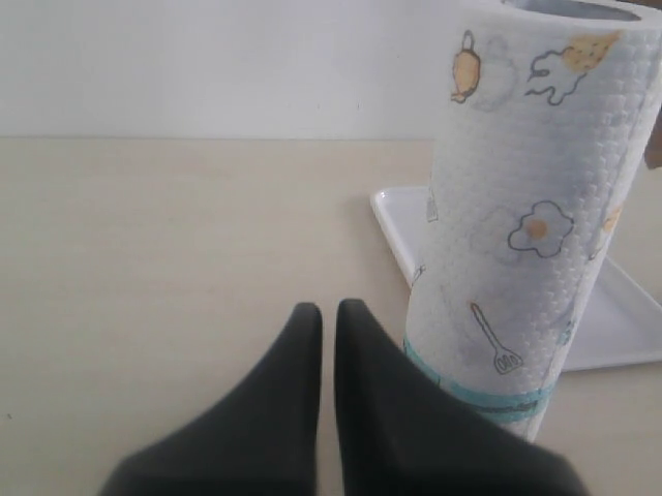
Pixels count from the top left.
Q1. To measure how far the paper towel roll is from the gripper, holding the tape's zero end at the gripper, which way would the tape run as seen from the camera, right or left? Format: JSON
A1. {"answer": "right"}

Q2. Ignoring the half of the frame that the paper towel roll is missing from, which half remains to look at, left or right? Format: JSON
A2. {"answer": "right"}

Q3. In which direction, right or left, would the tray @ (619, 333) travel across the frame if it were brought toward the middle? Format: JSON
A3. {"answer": "left"}

